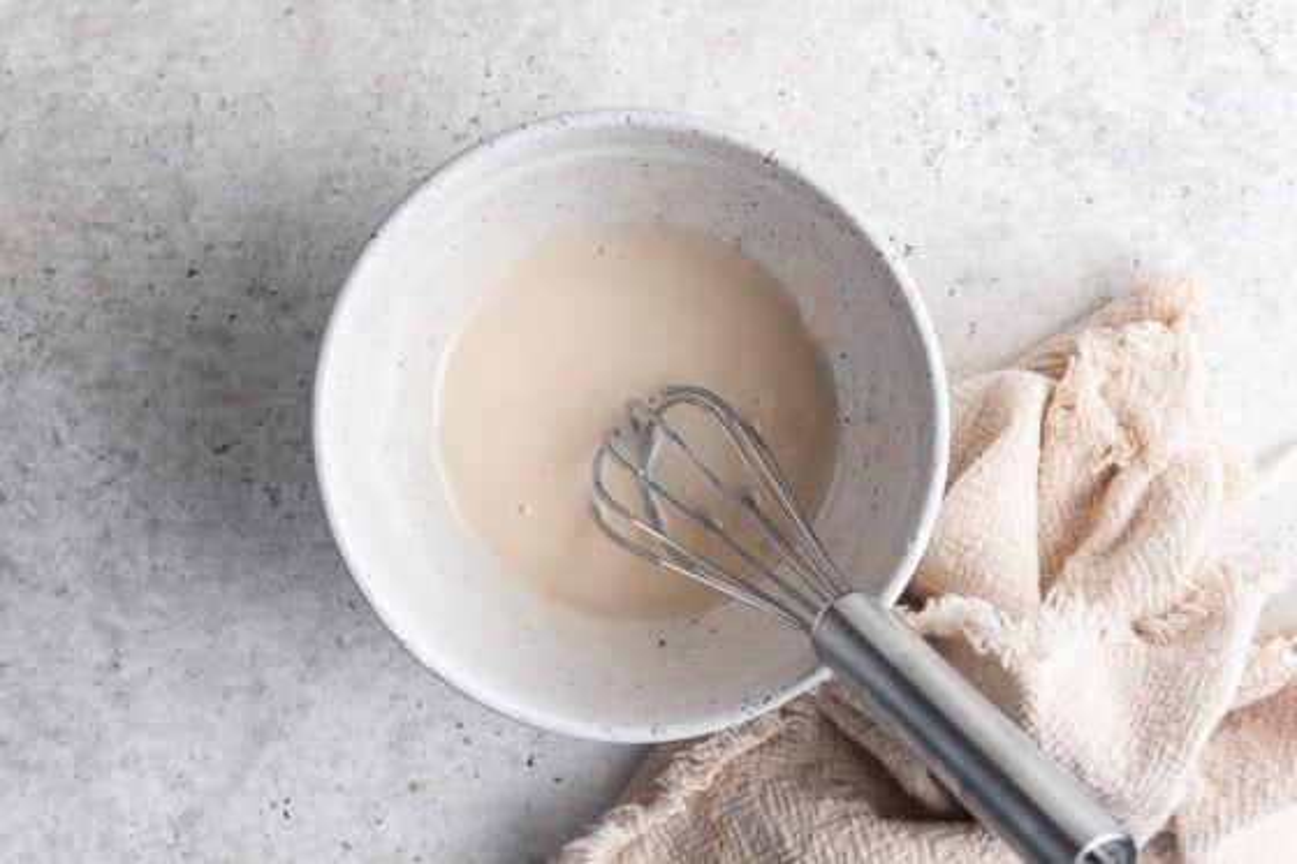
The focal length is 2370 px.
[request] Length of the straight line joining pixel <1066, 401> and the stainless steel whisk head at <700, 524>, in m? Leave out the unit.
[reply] 0.121
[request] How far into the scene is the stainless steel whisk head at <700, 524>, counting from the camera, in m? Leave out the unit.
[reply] 0.690
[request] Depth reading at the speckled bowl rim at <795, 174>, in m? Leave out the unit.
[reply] 0.655
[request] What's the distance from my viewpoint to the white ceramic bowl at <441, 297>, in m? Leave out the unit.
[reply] 0.699
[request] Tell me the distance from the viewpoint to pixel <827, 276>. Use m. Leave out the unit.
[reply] 0.686
